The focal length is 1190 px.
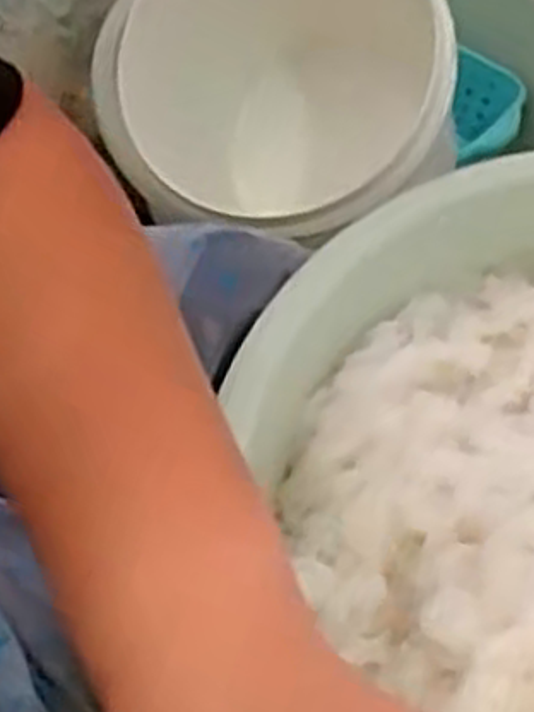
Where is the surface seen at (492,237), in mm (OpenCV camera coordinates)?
(126, -67, 670)

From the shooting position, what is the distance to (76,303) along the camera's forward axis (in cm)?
33.4

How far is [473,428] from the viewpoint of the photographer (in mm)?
619

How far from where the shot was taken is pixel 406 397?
2.054ft

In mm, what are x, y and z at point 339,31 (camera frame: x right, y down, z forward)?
(63, -280, 1024)

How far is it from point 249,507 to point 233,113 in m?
0.837

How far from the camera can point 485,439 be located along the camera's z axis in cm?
61.1

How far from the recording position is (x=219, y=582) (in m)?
0.299

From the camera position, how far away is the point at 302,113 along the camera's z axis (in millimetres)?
1102

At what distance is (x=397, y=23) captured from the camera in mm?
999

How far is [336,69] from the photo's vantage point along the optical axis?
1053mm

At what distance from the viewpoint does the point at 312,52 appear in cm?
105.0

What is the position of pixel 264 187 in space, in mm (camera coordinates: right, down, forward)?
(-3, -164, 1157)

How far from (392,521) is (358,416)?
6.0 cm

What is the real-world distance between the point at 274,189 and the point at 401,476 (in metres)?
0.602

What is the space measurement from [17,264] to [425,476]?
0.303m
